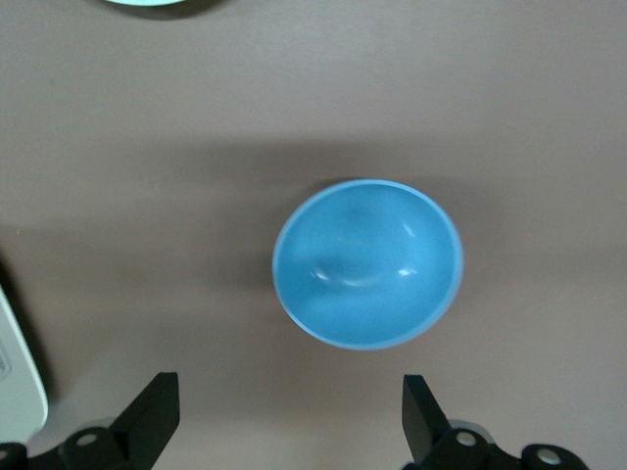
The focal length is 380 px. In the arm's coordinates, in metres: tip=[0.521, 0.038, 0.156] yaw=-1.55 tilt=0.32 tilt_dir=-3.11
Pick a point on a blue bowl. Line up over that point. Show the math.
Blue bowl: at (368, 258)
Going straight down, the gripper lands at: (302, 246)
Gap right in the image ≈ 0.055 m
Gap up in the image ≈ -0.019 m
Image right, in the arm's axes = (cos(yaw), sin(yaw)) = (cos(-1.55), sin(-1.55)) = (0.021, -1.000)
Image up, in the arm's axes = (-sin(yaw), cos(yaw)) = (1.000, 0.021)
Move = gap right * image right + gap up * image up = 0.055 * (0.021, -1.000) + (-0.019) * (1.000, 0.021) = (-0.018, -0.055) m
New position = tip + move = (0.521, 0.038) + (-0.018, -0.055) = (0.503, -0.017) m
Length of the move = sqrt((-0.018)^2 + (-0.055)^2) = 0.058 m
Lined up already (within 0.02 m)? 0.058 >= 0.02, so no
